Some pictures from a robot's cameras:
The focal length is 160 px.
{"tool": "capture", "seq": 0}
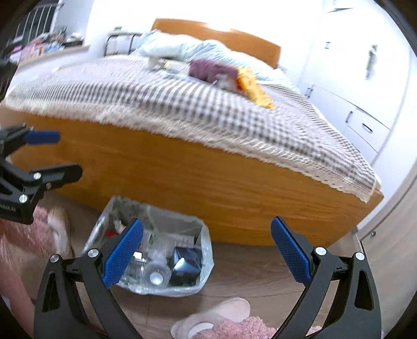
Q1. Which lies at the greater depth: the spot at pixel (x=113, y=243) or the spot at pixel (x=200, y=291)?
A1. The spot at pixel (x=200, y=291).

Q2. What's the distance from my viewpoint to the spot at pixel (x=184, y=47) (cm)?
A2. Depth: 97.0cm.

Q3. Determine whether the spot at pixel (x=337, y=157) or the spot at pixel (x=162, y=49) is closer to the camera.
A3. the spot at pixel (x=337, y=157)

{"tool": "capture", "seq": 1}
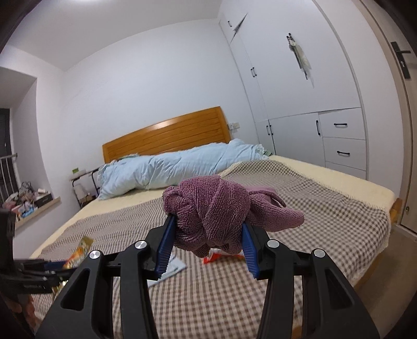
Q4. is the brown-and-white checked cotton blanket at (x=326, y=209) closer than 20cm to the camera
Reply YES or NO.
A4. NO

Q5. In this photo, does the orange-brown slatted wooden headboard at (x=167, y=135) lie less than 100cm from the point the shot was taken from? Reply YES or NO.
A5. NO

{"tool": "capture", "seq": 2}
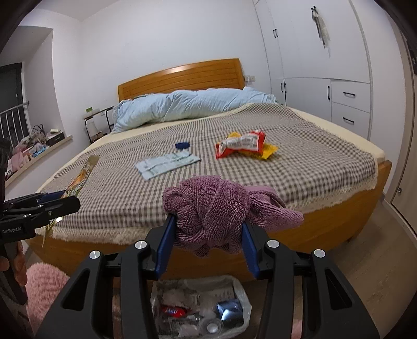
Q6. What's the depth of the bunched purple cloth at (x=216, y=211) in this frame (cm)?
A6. I'd estimate 9.8cm.

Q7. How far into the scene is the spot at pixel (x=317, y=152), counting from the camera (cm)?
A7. 38.2cm, roughly.

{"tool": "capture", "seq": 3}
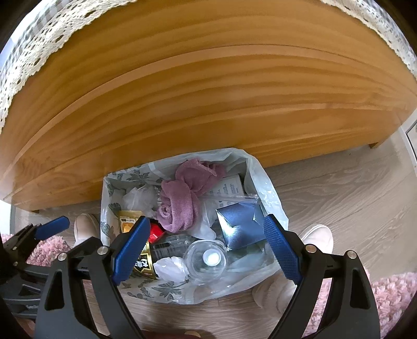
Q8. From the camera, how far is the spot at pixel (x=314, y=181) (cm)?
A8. Looks like 37.8cm.

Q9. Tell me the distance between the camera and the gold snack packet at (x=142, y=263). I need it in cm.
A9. It's roughly 23.4cm from the lens.

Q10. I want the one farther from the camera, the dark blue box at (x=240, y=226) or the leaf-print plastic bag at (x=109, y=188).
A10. The leaf-print plastic bag is deeper.

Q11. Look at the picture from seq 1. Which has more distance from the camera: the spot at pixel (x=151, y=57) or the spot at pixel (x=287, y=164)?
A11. The spot at pixel (x=151, y=57) is farther.

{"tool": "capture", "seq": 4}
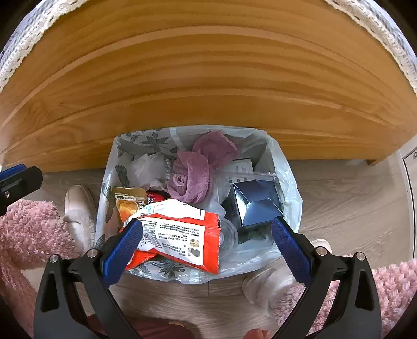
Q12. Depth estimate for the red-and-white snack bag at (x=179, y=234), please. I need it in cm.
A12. The red-and-white snack bag at (x=179, y=234) sits about 15.2cm away.

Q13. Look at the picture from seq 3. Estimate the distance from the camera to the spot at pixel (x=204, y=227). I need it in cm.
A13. The camera is 25.0cm from the spot at pixel (x=204, y=227).

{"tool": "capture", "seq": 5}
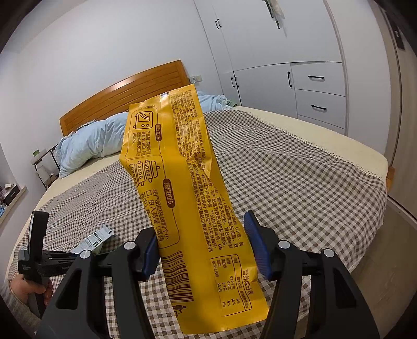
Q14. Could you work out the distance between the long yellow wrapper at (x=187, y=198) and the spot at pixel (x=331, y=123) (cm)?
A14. Roughly 109.9cm in a straight line.

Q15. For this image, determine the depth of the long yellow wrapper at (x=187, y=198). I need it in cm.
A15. Roughly 10.0cm.

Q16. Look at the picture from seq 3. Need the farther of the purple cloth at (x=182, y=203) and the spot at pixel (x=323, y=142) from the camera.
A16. The spot at pixel (x=323, y=142) is the more distant one.

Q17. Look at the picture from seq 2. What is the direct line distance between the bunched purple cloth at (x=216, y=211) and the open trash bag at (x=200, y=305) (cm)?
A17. About 47.0cm, straight-line.

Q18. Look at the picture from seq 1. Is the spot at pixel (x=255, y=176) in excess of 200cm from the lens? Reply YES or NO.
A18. NO

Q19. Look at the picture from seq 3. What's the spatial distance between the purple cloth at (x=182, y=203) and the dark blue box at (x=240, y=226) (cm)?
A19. Around 8.6cm.

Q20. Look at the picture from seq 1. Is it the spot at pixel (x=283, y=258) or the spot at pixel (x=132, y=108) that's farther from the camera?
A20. the spot at pixel (x=132, y=108)

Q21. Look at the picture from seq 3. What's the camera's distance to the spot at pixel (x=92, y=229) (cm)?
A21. 36.1cm or so.

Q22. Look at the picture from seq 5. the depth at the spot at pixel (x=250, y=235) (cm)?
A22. Around 9.5cm.

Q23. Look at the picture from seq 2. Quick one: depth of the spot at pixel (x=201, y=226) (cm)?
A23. Around 10.1cm.

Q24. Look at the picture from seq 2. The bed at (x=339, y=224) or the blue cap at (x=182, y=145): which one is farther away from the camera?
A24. Farther: the blue cap

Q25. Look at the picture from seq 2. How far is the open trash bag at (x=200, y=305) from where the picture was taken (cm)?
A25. Approximately 37.0cm.

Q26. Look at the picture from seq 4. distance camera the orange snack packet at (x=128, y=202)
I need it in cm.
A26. Close to 22.2cm.

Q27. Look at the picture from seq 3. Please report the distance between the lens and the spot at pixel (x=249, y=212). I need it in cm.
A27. It's 20.9cm away.

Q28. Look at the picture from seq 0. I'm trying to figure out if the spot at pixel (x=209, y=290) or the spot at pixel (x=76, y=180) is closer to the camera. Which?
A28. Closer: the spot at pixel (x=76, y=180)

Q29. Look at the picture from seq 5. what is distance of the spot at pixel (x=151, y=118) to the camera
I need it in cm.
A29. Roughly 14.1cm from the viewpoint.

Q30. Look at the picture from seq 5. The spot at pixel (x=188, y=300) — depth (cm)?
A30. Estimated at 7.5cm.

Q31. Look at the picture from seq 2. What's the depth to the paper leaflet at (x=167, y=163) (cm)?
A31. I'd say 45.6cm.

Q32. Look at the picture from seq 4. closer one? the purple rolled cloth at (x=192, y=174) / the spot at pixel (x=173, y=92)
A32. The closer one is the spot at pixel (x=173, y=92).

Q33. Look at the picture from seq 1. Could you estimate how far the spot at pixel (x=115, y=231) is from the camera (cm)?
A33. It's about 60.3cm away.

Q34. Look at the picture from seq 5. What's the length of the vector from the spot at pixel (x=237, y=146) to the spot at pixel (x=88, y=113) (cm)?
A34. They're about 193.7cm apart.

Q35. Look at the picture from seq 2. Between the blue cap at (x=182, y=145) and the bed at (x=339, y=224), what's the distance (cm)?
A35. They're about 59.0cm apart.

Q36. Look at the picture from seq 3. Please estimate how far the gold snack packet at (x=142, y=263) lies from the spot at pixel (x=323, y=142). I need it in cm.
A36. Roughly 41.8cm in a straight line.

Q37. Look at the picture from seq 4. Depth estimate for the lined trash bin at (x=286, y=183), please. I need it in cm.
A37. It's about 19.4cm away.

